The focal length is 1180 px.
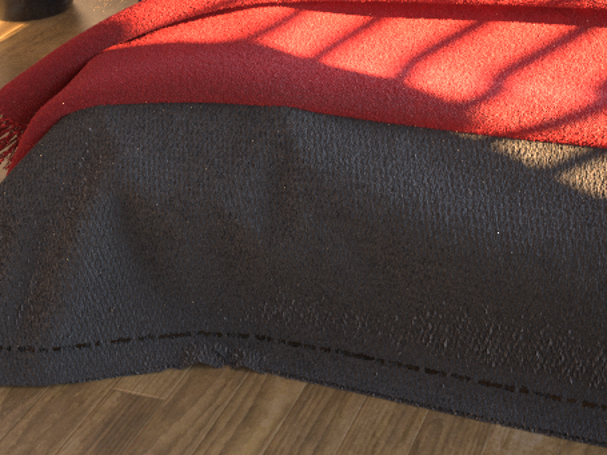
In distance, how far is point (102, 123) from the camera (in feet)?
7.23

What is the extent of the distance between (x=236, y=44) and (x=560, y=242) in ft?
2.34

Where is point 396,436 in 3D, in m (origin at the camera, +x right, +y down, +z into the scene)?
(0.15, 0.35, 2.00)

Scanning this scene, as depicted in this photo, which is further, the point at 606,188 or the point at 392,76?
the point at 392,76

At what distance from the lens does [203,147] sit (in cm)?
210

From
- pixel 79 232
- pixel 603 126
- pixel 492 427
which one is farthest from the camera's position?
pixel 79 232

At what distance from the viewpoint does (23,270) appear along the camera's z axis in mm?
2198

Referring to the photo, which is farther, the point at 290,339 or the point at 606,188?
the point at 290,339

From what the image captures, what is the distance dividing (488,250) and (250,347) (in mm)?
531

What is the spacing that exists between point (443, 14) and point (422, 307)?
0.55 m

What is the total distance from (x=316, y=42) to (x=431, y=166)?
354 mm

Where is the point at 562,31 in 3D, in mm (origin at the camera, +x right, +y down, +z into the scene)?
(450, -342, 2085)

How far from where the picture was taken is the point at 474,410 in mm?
2031

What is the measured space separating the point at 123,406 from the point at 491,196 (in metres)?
0.75

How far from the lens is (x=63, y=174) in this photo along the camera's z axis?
7.21 ft

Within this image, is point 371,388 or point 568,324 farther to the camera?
point 371,388

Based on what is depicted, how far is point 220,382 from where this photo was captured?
7.09 feet

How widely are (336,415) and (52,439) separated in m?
0.49

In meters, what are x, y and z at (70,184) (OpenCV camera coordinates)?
(-0.44, -0.08, 2.19)

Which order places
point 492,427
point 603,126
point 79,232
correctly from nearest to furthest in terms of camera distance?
point 603,126, point 492,427, point 79,232

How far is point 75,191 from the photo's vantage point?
2.18 meters

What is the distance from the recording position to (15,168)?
228 cm

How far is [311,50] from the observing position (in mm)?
2138
